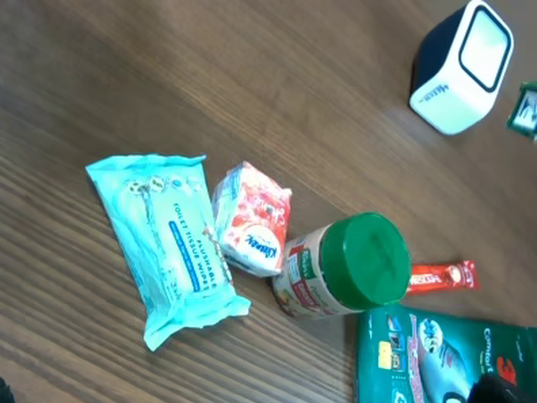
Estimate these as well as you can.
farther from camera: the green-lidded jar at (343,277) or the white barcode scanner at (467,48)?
Depth comparison of the green-lidded jar at (343,277) and the white barcode scanner at (467,48): the farther is the white barcode scanner.
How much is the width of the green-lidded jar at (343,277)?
The real width of the green-lidded jar at (343,277) is roughly 62 mm.
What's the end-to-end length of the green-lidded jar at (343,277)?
The maximum extent of the green-lidded jar at (343,277) is roughly 102 mm.
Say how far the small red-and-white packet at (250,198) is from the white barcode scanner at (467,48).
distance from the small red-and-white packet at (250,198) to the white barcode scanner at (467,48) is roughly 350 mm
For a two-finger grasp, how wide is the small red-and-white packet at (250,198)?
A grasp on the small red-and-white packet at (250,198) requires a jaw opening of about 56 mm.
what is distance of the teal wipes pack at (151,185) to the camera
The range from the camera to the teal wipes pack at (151,185) is 285 mm.
